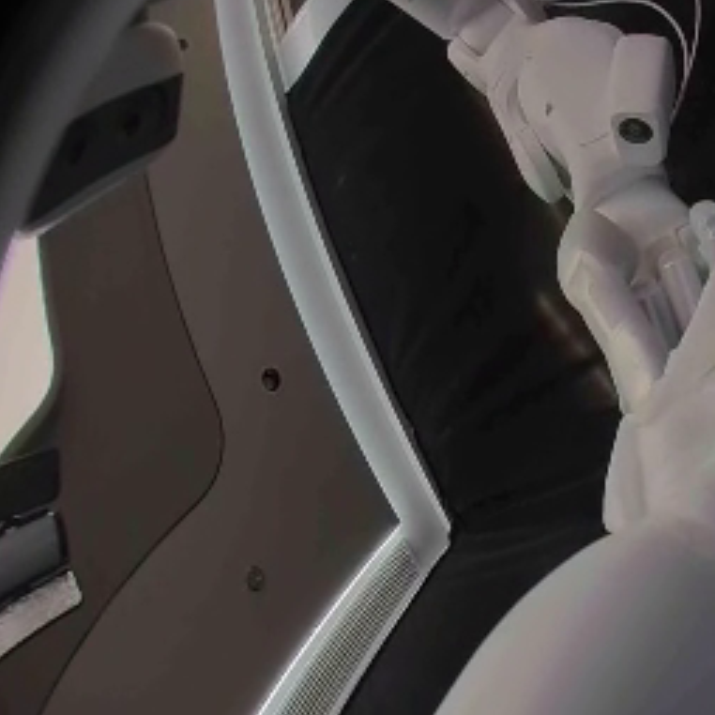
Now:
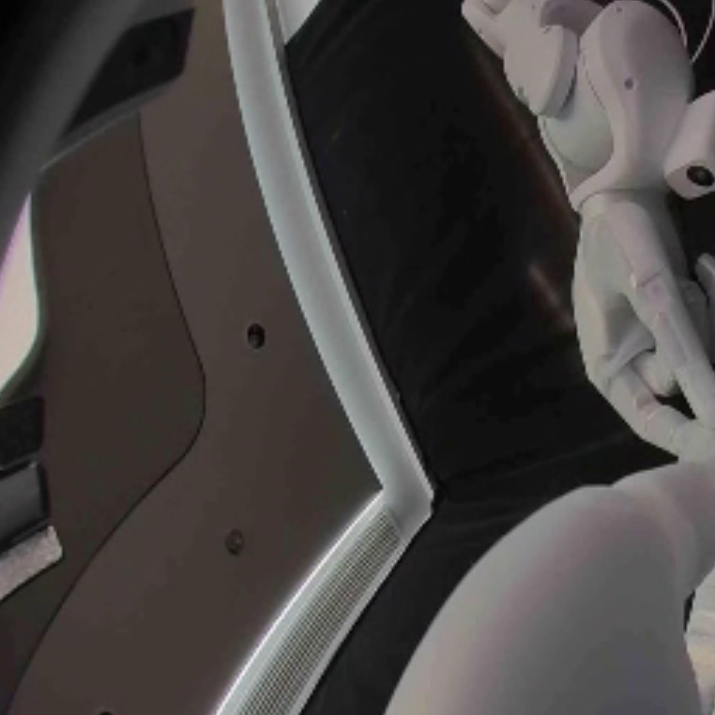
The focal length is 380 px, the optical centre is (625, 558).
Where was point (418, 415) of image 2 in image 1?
[433, 449]
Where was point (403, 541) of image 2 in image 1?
[422, 574]
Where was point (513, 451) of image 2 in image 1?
[528, 481]
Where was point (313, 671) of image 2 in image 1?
[335, 704]
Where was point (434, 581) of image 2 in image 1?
[453, 612]
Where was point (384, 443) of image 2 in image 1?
[400, 478]
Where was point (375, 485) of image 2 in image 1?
[392, 520]
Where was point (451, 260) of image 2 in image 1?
[459, 295]
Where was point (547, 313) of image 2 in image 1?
[556, 342]
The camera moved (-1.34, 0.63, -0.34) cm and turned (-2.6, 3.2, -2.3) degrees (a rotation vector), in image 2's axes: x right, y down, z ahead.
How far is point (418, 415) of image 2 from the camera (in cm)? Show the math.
Same point in image 1: (433, 449)
Lens distortion: too large to triangulate
Depth ~ 140.9 cm
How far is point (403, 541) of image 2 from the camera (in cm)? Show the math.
Same point in image 1: (422, 574)
Lens distortion: too large to triangulate
Depth ~ 138.8 cm
